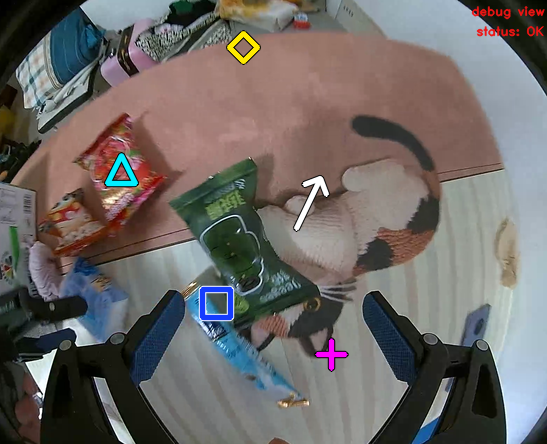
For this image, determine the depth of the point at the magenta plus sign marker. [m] 0.199 m
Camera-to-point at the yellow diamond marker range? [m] 0.207 m
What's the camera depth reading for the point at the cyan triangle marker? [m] 0.170 m
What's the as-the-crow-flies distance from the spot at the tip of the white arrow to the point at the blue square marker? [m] 0.159 m
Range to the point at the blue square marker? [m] 0.196 m
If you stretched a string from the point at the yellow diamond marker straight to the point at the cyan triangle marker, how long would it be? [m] 0.207 m
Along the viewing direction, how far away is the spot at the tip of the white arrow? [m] 0.205 m
